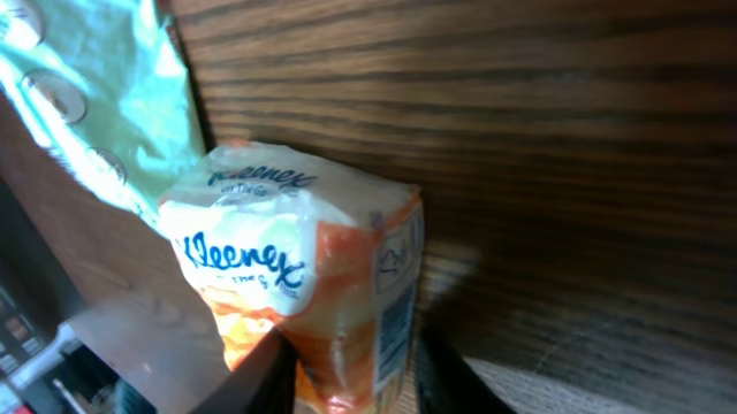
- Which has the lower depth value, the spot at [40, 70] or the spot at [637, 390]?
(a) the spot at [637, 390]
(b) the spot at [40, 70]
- a
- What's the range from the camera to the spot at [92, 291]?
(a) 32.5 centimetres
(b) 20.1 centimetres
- a
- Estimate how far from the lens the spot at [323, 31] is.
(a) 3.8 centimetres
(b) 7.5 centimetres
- b
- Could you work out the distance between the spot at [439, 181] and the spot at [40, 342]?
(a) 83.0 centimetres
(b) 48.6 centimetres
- b
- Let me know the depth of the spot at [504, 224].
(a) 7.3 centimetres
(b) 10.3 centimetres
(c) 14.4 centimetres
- a
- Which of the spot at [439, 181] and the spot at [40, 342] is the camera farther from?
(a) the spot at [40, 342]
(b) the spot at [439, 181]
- a
